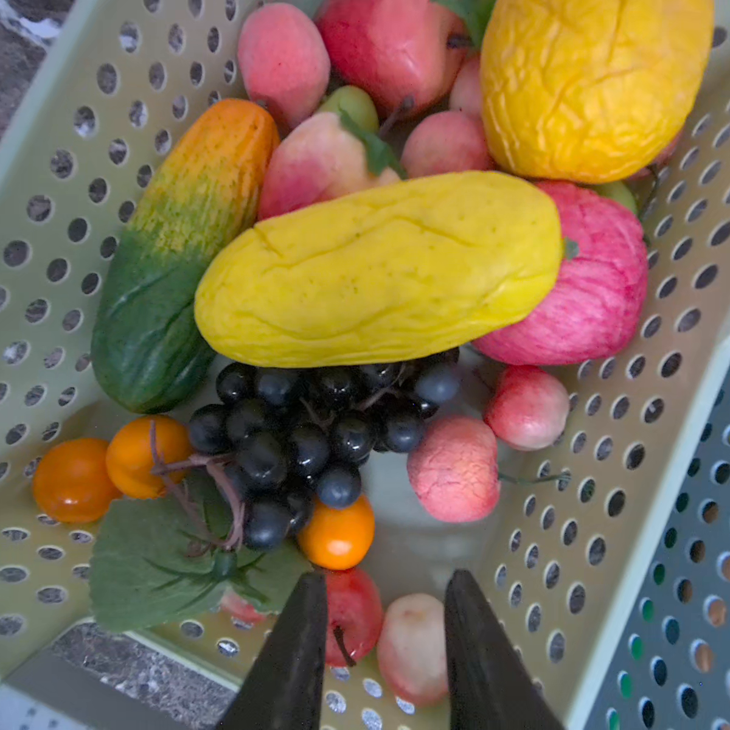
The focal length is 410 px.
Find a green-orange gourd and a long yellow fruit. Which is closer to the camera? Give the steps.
Green-orange gourd: pixel (178, 253), depth ≈ 14.9 cm
Long yellow fruit: pixel (375, 271), depth ≈ 10.8 cm
Depths: 10.8 < 14.9
Closer to the camera: long yellow fruit
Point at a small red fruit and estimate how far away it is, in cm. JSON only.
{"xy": [354, 616], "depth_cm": 15.9}
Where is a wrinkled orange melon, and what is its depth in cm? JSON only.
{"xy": [595, 83], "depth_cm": 11.8}
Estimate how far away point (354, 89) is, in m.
0.173
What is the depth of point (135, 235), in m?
0.152
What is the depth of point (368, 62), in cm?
16.8
